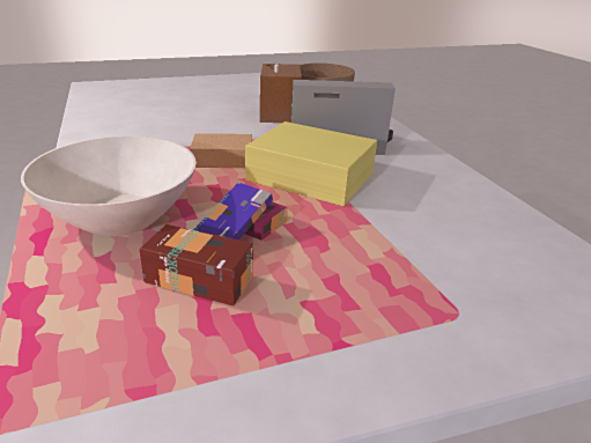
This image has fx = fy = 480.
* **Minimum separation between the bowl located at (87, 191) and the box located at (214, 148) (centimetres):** 7
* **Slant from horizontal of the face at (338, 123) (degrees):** 90
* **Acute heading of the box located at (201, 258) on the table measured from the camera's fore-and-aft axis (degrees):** 74
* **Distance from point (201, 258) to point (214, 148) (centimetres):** 27
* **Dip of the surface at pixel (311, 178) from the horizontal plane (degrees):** 90
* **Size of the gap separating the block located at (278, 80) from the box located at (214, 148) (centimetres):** 13
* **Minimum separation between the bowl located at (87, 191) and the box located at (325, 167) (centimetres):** 8
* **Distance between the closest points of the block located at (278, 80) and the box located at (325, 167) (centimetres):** 13
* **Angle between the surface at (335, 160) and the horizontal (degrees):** 2
